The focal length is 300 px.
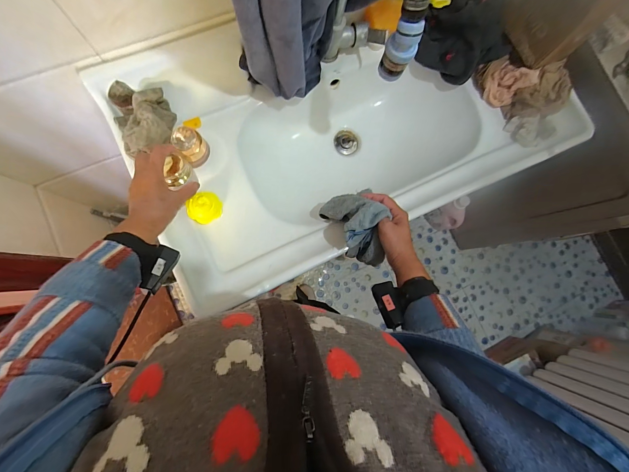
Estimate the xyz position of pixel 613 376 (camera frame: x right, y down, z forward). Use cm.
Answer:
(96.6, 45.6, 96.1)

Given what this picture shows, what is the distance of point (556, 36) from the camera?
556 mm

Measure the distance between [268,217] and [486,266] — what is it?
4.075 ft

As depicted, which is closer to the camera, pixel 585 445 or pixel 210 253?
pixel 585 445

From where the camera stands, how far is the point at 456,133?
69.5cm

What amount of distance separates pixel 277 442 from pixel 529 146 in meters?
0.750

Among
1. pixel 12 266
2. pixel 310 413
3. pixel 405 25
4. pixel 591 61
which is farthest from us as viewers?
pixel 591 61

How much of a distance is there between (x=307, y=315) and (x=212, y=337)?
8.4 cm

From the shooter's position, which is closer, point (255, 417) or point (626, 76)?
point (255, 417)

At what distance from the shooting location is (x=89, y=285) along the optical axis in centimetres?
33.3

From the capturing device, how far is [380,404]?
0.606ft

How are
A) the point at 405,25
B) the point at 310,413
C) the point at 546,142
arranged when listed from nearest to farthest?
the point at 310,413 → the point at 405,25 → the point at 546,142

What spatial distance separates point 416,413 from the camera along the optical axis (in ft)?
0.615

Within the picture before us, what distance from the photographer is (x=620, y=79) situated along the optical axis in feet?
2.159

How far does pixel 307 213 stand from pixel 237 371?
0.477 m

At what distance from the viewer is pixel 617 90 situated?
25.78 inches

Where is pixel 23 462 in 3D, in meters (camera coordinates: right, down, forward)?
(-0.134, 0.104, 0.135)

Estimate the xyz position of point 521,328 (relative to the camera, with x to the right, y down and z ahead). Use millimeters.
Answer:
(967, 431, 1389)

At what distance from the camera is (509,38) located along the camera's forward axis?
2.075ft

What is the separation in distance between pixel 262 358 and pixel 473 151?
0.664 meters

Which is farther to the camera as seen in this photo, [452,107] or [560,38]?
[452,107]

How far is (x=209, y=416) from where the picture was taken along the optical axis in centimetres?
16.2

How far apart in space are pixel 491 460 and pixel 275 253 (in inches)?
18.20
